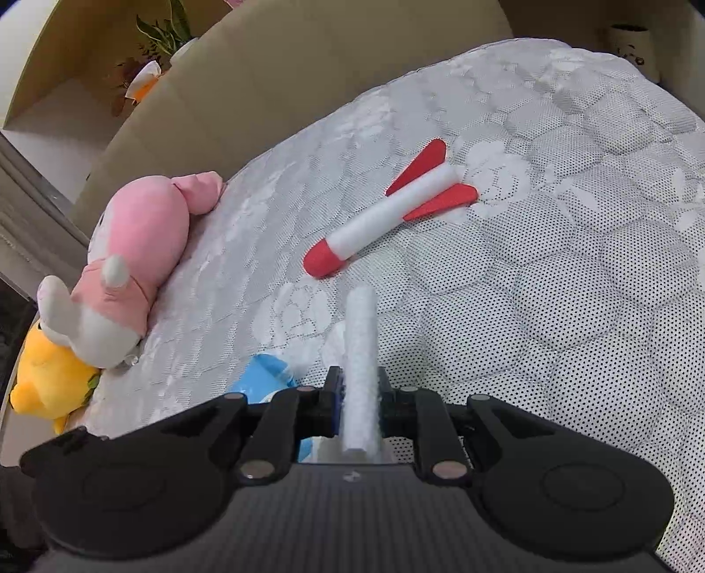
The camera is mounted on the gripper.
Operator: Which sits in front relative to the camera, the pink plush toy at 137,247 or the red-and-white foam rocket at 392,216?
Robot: red-and-white foam rocket
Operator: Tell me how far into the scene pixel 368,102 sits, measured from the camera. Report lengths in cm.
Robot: 52.2
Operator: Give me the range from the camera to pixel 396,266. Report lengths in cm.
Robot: 27.5
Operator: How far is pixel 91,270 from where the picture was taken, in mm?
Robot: 436
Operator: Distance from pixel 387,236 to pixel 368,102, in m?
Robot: 0.373
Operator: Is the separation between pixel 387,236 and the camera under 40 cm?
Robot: yes
